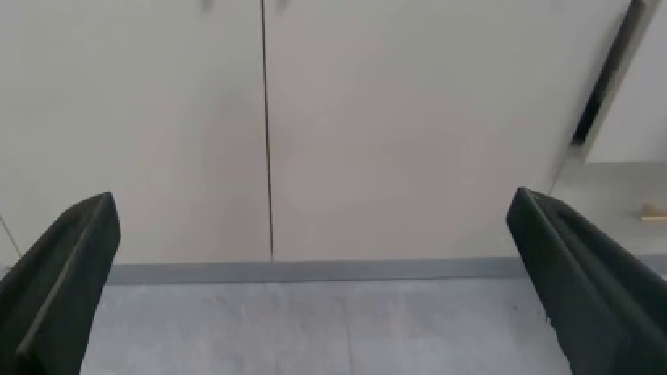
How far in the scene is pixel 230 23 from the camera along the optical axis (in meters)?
0.587

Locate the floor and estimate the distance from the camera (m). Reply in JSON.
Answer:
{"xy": [296, 358], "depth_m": 0.851}

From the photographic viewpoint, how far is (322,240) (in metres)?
0.837

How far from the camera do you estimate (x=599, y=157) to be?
75.8 cm

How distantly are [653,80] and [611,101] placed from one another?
1.87 inches

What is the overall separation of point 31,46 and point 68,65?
43mm

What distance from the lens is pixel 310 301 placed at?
94.4 centimetres

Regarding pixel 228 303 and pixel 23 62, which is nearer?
pixel 23 62

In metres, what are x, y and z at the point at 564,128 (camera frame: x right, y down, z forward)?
(0.297, -0.075, 0.723)

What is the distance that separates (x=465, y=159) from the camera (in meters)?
0.747

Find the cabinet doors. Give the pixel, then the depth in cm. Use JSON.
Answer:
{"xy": [411, 81], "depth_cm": 65.6}

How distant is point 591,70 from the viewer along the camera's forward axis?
26.31 inches

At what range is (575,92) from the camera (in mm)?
687

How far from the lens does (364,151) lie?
72.4cm

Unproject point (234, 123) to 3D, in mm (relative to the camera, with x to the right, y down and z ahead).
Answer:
(-127, -82, 675)

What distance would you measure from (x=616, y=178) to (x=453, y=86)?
303 millimetres

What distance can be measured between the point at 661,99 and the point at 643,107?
2.0cm

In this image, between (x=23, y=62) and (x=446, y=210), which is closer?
(x=23, y=62)

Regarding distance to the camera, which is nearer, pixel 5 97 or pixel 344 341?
pixel 5 97
